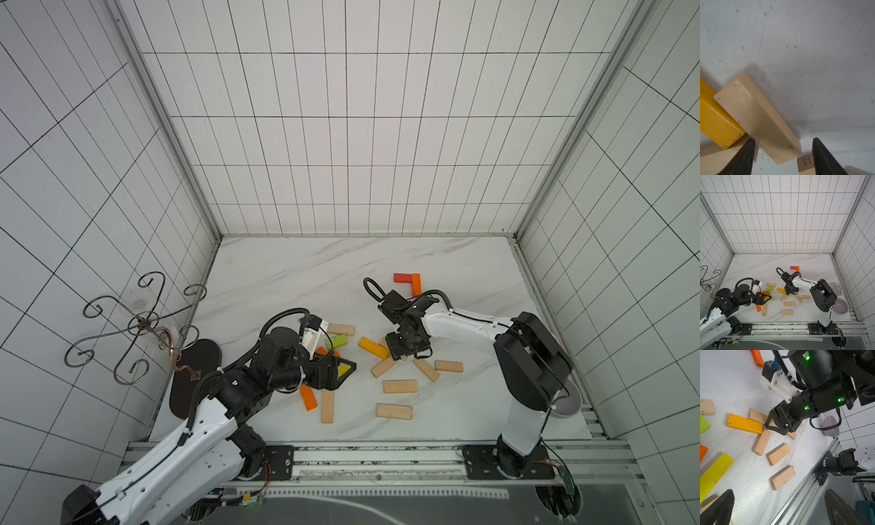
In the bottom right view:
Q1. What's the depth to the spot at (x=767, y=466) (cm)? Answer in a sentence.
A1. It's about 27.4 cm away.

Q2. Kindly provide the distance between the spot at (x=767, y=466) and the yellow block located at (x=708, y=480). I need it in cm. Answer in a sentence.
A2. It comes to 14.2 cm.

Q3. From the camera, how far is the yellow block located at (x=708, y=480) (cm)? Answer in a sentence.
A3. That's 16.2 cm.

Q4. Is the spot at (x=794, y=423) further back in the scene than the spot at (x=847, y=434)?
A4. no

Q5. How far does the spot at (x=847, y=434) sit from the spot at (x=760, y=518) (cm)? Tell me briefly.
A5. Straight line: 67.0 cm.

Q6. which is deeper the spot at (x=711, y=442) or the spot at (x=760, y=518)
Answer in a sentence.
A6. That would be the spot at (x=760, y=518).

